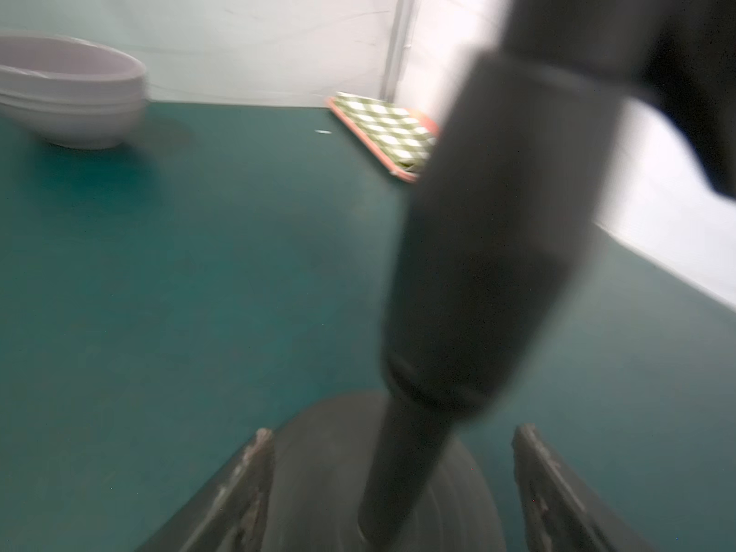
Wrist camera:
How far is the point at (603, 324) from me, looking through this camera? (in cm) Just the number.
28.8
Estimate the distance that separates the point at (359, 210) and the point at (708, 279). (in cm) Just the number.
47.4
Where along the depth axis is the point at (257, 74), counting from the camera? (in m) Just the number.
0.517
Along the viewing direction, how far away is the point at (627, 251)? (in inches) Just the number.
17.2
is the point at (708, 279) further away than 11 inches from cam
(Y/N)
Y.
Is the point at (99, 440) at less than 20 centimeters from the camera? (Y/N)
Y.
